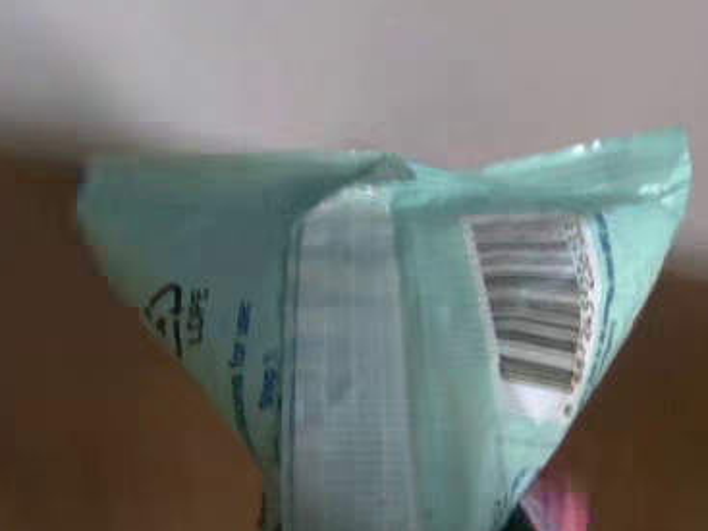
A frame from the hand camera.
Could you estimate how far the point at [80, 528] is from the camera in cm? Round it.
39 cm.
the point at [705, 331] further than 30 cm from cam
Yes.
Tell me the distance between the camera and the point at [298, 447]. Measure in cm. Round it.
7 cm.
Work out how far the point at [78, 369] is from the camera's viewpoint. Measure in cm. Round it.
44 cm.
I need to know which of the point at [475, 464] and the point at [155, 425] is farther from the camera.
The point at [155, 425].
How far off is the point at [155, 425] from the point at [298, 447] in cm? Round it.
40 cm.
